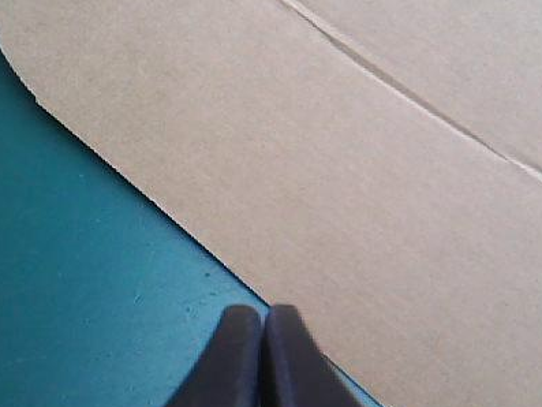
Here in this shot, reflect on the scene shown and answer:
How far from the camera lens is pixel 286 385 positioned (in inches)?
3.61

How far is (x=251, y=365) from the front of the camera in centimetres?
9.7

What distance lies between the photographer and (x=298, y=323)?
0.358 ft

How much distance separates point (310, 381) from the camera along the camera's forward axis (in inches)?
3.65

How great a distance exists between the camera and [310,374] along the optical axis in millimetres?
94

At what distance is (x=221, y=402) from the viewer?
0.285 feet

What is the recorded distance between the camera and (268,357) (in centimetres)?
10.0
